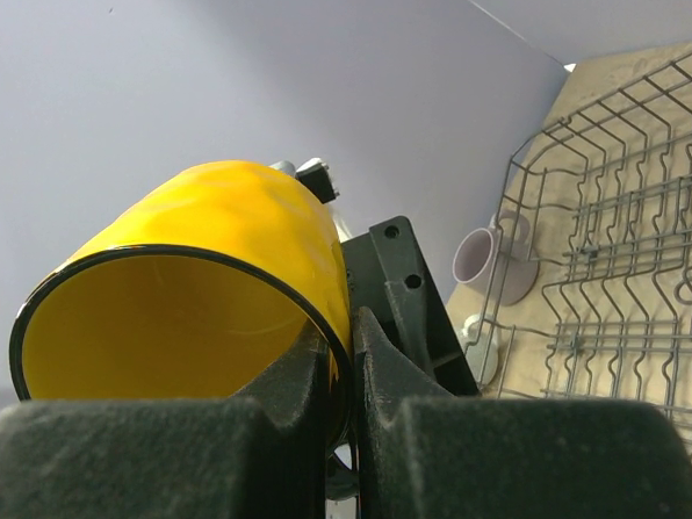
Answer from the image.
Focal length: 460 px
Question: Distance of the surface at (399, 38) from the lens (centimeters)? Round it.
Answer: 75 centimeters.

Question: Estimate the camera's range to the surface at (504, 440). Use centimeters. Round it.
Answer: 3 centimeters.

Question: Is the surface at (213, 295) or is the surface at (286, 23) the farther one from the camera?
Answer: The surface at (286, 23).

